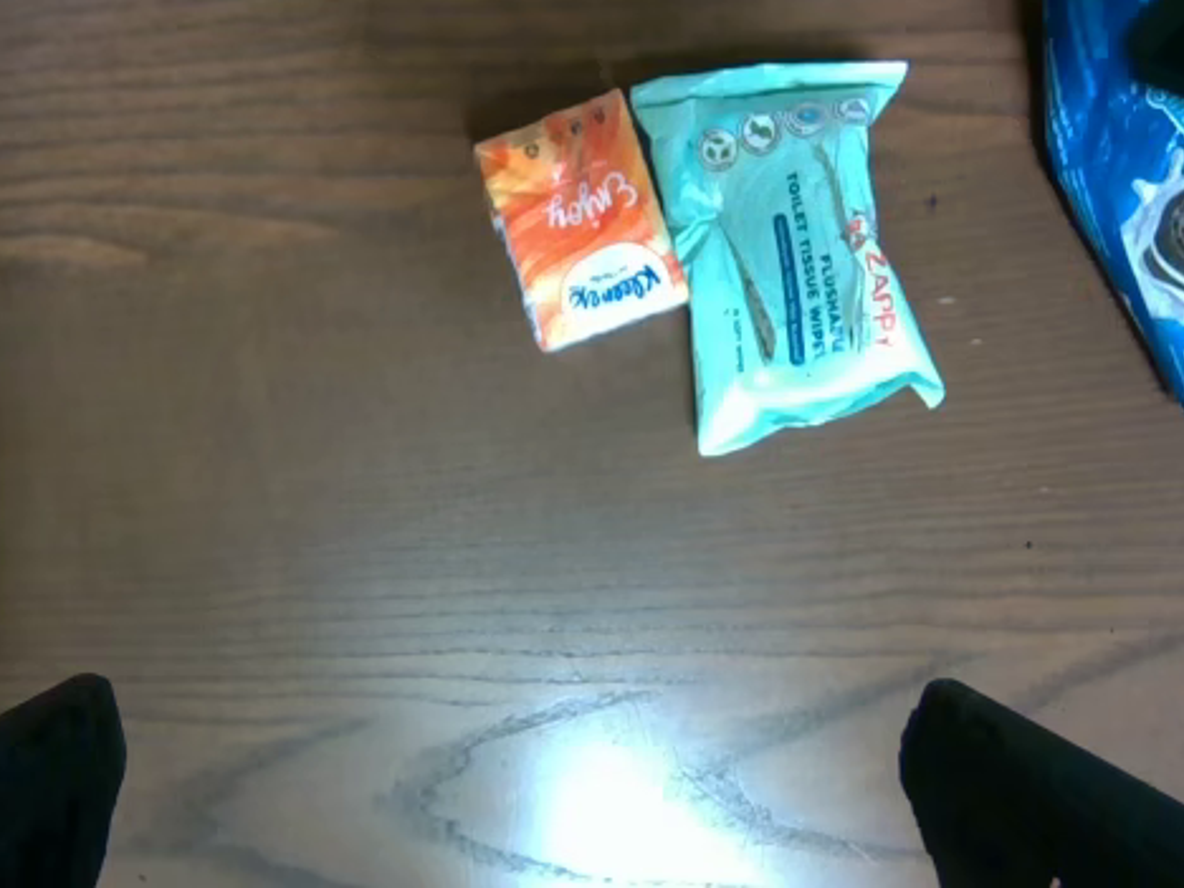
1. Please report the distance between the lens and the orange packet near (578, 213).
27.1 centimetres
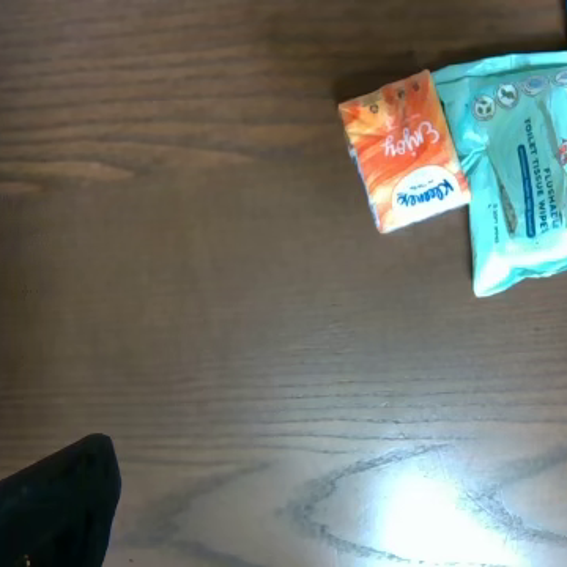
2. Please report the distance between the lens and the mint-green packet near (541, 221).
25.8 centimetres
